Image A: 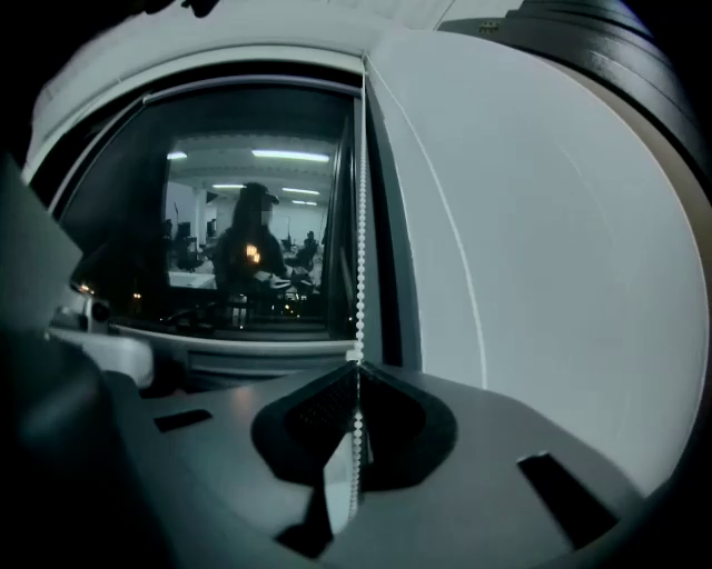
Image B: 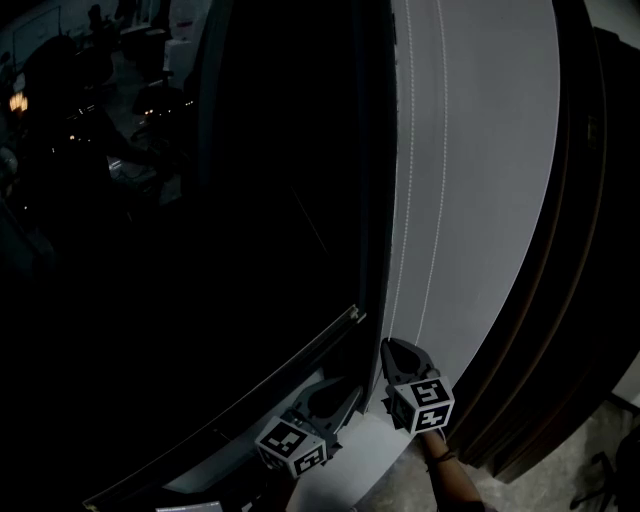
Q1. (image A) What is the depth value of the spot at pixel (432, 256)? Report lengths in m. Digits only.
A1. 0.182

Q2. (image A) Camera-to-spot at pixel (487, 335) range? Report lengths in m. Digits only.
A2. 0.112

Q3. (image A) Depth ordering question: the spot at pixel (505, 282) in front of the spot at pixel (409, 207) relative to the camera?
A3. yes

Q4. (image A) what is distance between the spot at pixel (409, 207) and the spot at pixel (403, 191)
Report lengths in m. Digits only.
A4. 0.037

